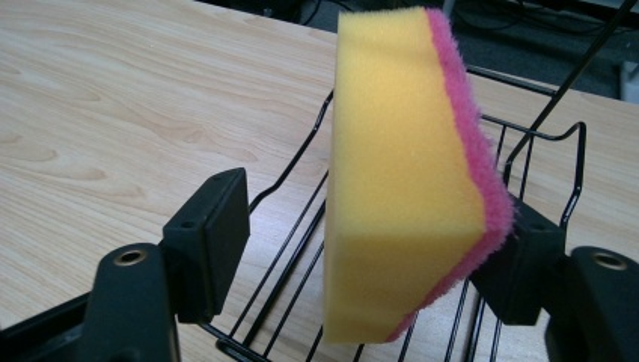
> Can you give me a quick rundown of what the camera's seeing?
A yellow sponge with a pink scrubby side is upright between two black gripper fingers. Behind it there's a black wire rack on a light wood-grain tabletop. Some dark cables are visible past the far edge of the table.
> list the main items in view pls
A yellow and pink sponge, a black wire rack, black gripper fingers, a wood-grain table and some cables in the background.
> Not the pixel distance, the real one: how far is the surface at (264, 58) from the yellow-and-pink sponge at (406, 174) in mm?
294
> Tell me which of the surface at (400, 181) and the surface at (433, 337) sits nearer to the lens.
surface at (400, 181)
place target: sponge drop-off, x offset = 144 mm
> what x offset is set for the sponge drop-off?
The x offset for the sponge drop-off is 144 mm.
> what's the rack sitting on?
The rack is on a light wood-grain tabletop.
